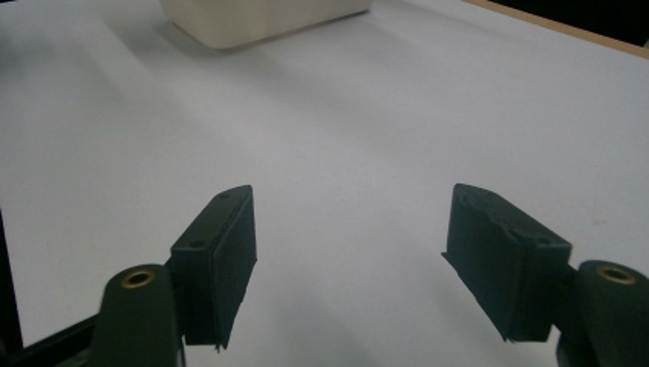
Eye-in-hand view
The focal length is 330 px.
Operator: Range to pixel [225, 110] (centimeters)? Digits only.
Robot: 25.1
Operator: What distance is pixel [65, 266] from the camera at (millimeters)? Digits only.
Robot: 160
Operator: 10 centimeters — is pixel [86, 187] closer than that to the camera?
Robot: Nope
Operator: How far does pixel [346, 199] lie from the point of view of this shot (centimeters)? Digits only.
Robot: 19.0
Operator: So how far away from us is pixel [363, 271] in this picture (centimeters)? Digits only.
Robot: 15.9
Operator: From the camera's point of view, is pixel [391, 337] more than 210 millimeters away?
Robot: Nope
